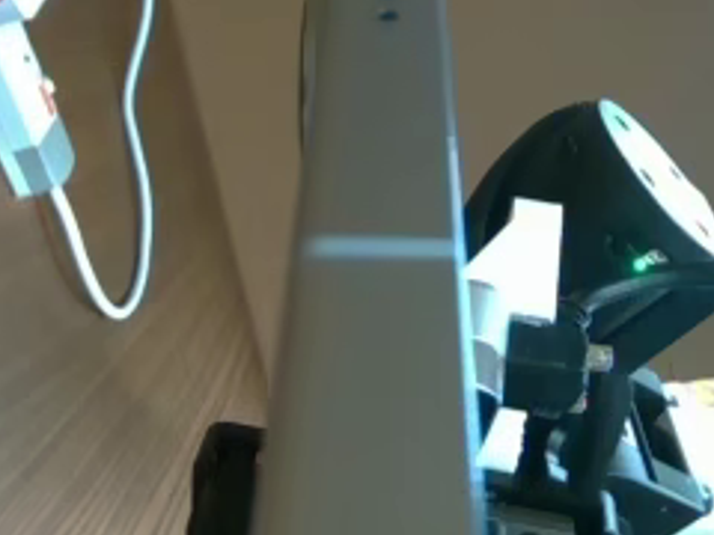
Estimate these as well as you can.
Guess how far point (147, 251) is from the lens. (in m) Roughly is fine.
It's 0.73 m away.
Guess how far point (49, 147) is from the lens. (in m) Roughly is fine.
It's 0.55 m away.
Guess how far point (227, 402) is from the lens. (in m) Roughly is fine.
It's 0.90 m away.
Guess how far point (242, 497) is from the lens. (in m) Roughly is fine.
It's 0.22 m away.
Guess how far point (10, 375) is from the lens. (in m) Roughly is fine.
It's 0.50 m away.
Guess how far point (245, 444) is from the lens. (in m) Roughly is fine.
It's 0.23 m away.
